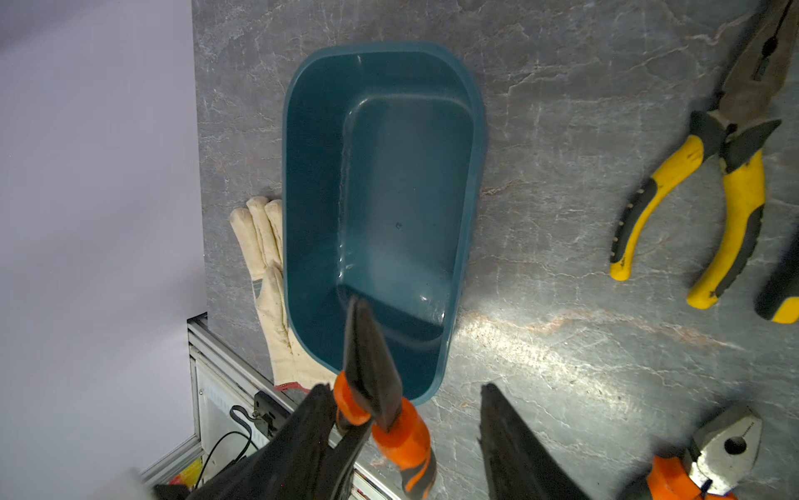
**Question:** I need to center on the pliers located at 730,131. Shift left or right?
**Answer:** Right.

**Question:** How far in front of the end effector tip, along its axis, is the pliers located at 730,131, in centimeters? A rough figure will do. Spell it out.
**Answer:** Ten centimetres.

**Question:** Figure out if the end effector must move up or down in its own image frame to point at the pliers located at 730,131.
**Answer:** Up.

